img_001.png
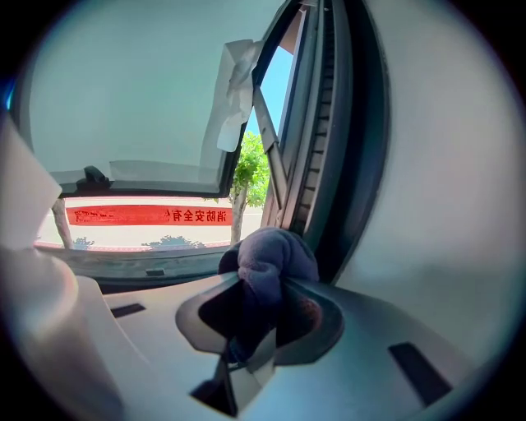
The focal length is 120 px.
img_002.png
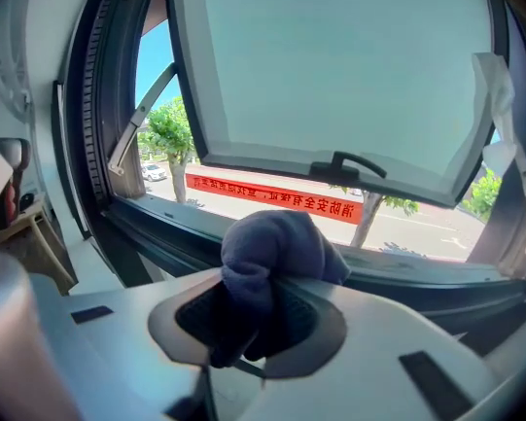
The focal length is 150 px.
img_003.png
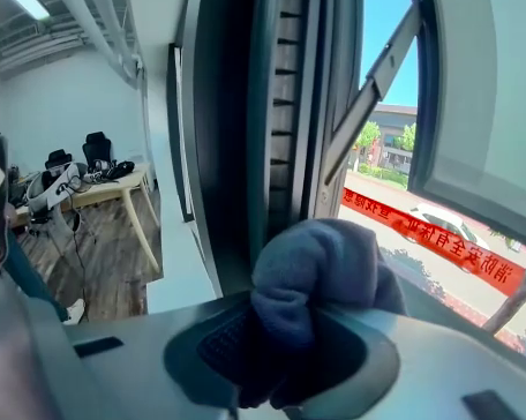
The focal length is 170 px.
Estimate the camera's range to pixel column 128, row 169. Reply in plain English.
The depth is 136.7 cm.
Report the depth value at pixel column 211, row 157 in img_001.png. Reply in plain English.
It's roughly 30.7 cm from the lens.
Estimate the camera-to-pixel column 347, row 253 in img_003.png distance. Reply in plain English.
Roughly 8.5 cm.
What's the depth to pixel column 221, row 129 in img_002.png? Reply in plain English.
I'd say 37.2 cm.
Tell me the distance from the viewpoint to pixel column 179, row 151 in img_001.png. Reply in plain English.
Depth: 26.5 cm.
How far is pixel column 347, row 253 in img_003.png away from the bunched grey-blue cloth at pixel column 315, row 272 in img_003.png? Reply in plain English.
My estimate is 2.1 cm.
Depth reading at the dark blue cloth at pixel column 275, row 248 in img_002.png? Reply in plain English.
That's 9.1 cm.
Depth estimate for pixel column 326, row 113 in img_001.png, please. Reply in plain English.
I'd say 7.5 cm.
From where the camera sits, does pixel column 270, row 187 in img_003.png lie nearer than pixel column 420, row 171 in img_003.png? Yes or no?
Yes.
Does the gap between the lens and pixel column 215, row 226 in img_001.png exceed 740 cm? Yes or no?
No.
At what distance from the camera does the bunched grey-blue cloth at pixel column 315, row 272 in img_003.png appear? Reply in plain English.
Its depth is about 8.4 cm.
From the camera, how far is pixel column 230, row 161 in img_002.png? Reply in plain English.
42.3 cm.
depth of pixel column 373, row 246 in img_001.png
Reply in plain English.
That's 8.9 cm.
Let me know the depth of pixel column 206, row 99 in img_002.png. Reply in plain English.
Its depth is about 31.8 cm.
